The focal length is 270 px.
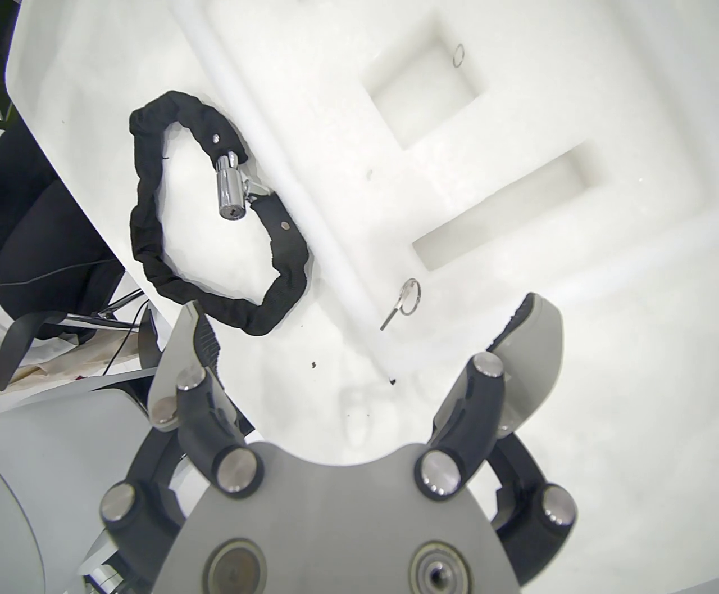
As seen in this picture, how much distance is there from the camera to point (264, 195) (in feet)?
0.712

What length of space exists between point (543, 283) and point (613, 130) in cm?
8.2

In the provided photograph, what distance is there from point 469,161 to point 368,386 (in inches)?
7.63

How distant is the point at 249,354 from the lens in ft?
0.944

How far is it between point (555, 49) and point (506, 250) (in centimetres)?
10.2

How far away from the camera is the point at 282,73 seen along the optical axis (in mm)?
166

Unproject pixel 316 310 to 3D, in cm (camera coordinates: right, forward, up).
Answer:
(-2.6, 24.5, -2.0)

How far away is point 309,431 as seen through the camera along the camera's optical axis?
28.4cm

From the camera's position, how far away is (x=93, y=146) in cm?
29.9

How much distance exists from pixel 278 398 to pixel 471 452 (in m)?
0.258

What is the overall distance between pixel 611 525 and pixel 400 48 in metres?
0.383

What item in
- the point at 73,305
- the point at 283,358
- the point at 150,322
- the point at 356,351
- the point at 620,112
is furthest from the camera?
the point at 150,322

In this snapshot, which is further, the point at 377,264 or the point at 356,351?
the point at 356,351

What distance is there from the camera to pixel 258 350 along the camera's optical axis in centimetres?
28.2

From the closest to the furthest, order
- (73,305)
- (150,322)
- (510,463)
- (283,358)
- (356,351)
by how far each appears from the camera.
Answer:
1. (510,463)
2. (356,351)
3. (283,358)
4. (73,305)
5. (150,322)

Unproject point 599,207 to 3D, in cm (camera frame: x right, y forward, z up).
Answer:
(13.1, 12.8, 4.2)

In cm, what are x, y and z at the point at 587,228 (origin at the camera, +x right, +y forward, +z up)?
(12.8, 13.2, 3.2)

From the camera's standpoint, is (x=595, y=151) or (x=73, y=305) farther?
(x=73, y=305)

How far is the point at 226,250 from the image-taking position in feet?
0.857

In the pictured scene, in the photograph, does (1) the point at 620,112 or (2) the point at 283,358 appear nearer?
(1) the point at 620,112

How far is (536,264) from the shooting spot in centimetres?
14.5

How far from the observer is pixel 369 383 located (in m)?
0.244

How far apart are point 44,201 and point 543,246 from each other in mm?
764
